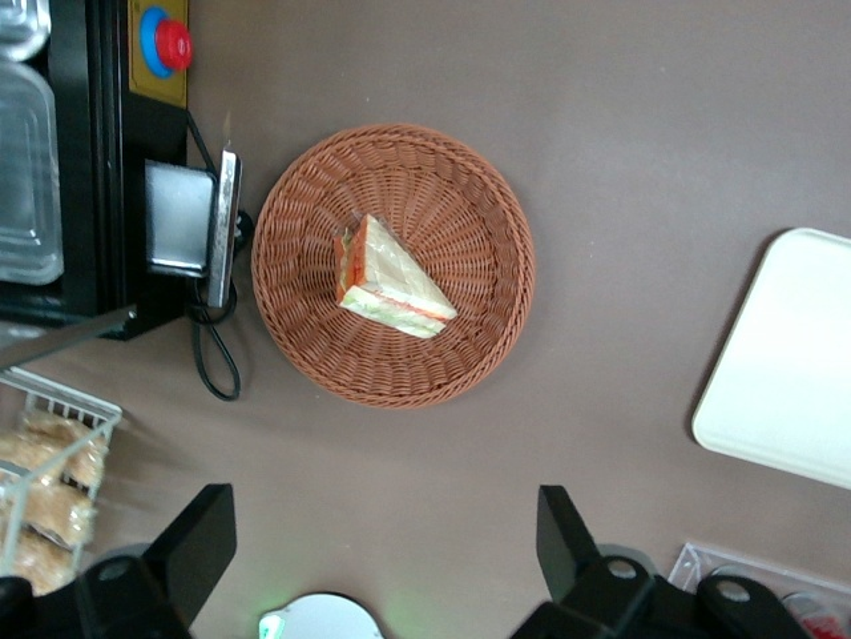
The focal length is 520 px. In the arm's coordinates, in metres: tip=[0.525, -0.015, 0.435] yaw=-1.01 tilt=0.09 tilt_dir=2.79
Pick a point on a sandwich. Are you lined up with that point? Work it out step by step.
Sandwich: at (390, 281)
Where the gripper would land: (442, 293)
Offset right in the image ~ -0.044 m
Offset up in the image ~ 0.023 m
Image right, in the arm's axes = (cos(yaw), sin(yaw)) = (cos(-1.01), sin(-1.01)) = (0.532, -0.847)
Image up, in the arm's axes = (-sin(yaw), cos(yaw)) = (0.847, 0.532)
Move = offset right * image right + offset up * image up = -0.044 * (0.532, -0.847) + 0.023 * (0.847, 0.532) = (-0.004, 0.050) m
Target = tip + move = (0.525, -0.015) + (-0.004, 0.050) = (0.521, 0.035) m
Distance to move = sqrt((-0.004)**2 + 0.050**2) = 0.050 m
Lined up (within 0.02 m)? 0.050 >= 0.02, so no
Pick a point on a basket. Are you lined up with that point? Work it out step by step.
Basket: at (306, 360)
Where the gripper would land: (442, 293)
Offset right in the image ~ -0.149 m
Offset up in the image ~ -0.072 m
Image right, in the arm's axes = (cos(yaw), sin(yaw)) = (cos(-1.01), sin(-1.01)) = (0.532, -0.847)
Image up, in the arm's axes = (-sin(yaw), cos(yaw)) = (0.847, 0.532)
Move = offset right * image right + offset up * image up = -0.149 * (0.532, -0.847) + (-0.072) * (0.847, 0.532) = (-0.140, 0.088) m
Target = tip + move = (0.525, -0.015) + (-0.140, 0.088) = (0.385, 0.073) m
Distance to move = sqrt((-0.140)**2 + 0.088**2) = 0.165 m
Lined up (within 0.02 m)? 0.165 >= 0.02, so no
